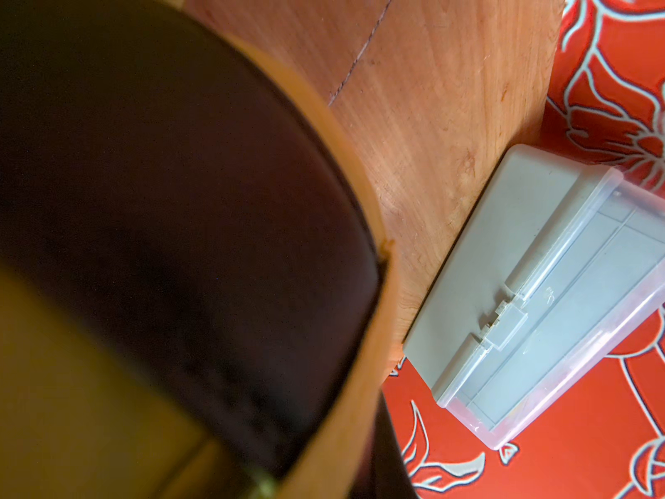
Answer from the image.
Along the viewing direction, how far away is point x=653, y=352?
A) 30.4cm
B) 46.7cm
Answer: B) 46.7cm
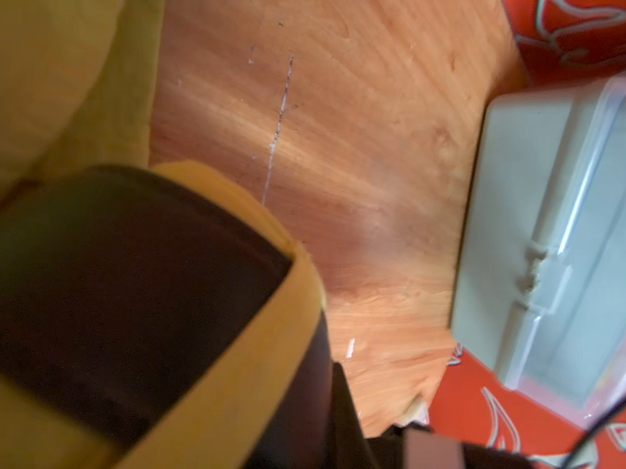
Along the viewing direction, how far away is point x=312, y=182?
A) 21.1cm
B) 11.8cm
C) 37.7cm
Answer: A) 21.1cm
